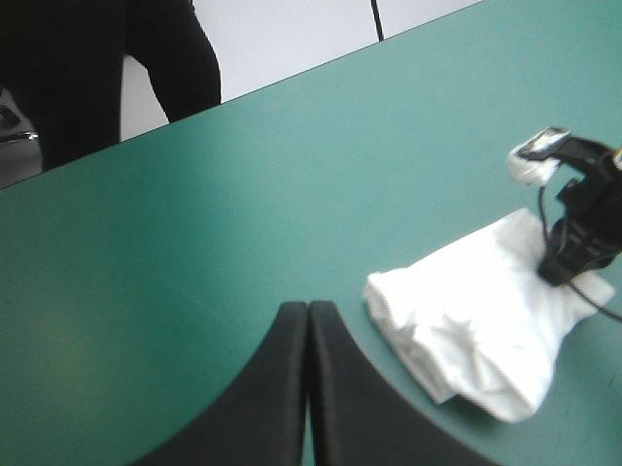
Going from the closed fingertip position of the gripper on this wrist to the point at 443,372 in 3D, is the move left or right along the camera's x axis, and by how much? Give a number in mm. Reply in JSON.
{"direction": "right", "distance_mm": 127}

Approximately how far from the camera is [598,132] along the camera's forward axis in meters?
0.598

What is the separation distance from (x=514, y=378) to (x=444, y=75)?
42.1cm

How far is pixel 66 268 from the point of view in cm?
57.0

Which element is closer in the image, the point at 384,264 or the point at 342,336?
the point at 342,336

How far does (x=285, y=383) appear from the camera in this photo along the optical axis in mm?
80

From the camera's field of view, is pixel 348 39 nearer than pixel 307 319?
No

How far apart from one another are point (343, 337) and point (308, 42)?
1.993 metres

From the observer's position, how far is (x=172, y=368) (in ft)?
1.631

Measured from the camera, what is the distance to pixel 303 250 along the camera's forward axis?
0.552 metres

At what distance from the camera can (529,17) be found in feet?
2.350

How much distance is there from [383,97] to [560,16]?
0.299m

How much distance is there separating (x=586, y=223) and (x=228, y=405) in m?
0.416

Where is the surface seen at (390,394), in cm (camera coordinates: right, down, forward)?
(1.3, 3.0, 7.7)

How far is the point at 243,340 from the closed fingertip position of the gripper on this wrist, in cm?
40.6

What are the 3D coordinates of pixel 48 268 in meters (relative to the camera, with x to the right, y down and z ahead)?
(-0.305, 0.070, 0.572)

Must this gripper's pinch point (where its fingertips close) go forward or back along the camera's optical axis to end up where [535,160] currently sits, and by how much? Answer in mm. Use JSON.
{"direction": "forward", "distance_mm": 279}

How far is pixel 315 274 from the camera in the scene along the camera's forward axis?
1.757ft

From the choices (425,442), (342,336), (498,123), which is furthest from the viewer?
(498,123)

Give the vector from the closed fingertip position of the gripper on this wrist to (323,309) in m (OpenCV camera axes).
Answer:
(0.002, -0.008, -0.009)

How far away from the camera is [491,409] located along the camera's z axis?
1.379ft

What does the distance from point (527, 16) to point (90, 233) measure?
680 millimetres

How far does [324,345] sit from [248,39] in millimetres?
2067

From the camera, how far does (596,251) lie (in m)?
0.407

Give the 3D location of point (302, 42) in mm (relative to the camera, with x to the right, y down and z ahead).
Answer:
(-17, -681, 1964)

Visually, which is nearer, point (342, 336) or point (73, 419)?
point (342, 336)

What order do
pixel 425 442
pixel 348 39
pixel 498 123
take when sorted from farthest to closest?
1. pixel 348 39
2. pixel 498 123
3. pixel 425 442
